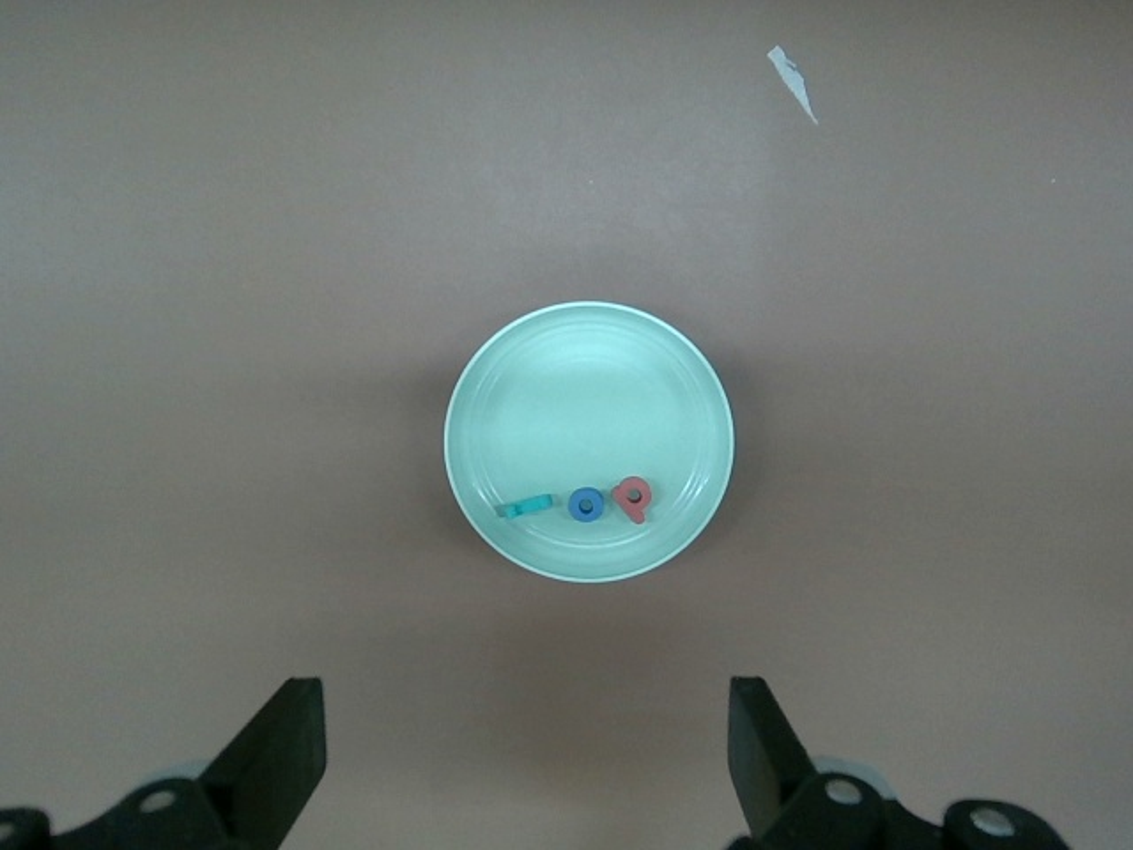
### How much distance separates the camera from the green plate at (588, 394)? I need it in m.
The depth is 0.482 m.

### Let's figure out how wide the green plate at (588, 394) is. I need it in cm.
The green plate at (588, 394): about 19.6 cm.

